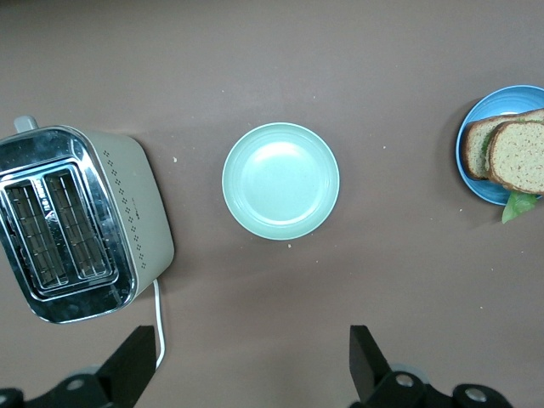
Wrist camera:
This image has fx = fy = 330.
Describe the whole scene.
A white and chrome toaster with two slots sits on the left of a plain greyish-brown surface, and an empty pale turquoise plate is in the middle. On the right, a blue plate holds slices of bread with a green leaf sticking out. Dark gripper parts show along the bottom edge.

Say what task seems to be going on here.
Possibly making toast or serving a sandwich

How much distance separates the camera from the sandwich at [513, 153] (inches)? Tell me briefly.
Estimated at 20.0 in.

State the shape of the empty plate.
The empty plate is round.

